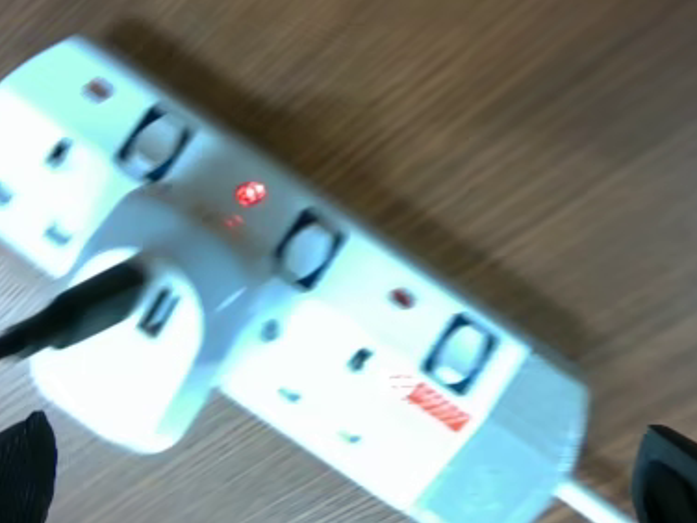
Input: Relative to the gripper, is the red light near <249, 193> on the left?
Output: yep
Input: Distance from the jaw tips to the red light near <249, 193> along the approach axis (meters)?
Output: 0.093 m
Input: What vertical offset, in the gripper frame, lies between the red light near <249, 193> and the gripper's approach axis (meters)?
Output: 0.008 m up
Input: How far are the fingers' ends from the white socket strip near <299, 318> (meters)?
Output: 0.084 m
